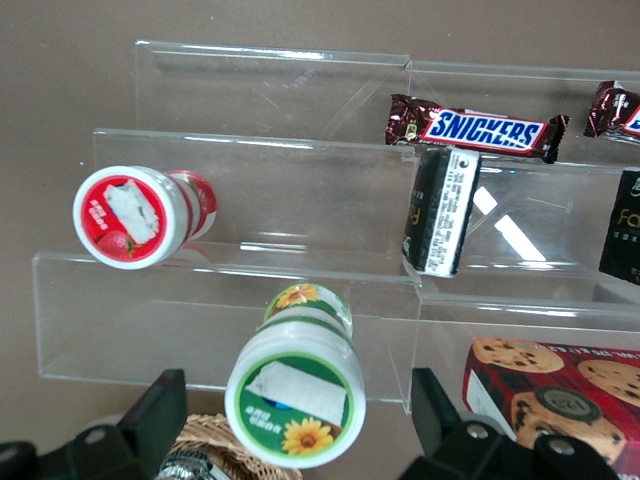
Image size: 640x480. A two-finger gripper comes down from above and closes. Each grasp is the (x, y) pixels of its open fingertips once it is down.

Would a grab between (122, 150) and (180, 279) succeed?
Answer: Yes

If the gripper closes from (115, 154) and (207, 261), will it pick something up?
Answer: Yes

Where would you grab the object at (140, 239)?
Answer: [[136, 150], [166, 279]]

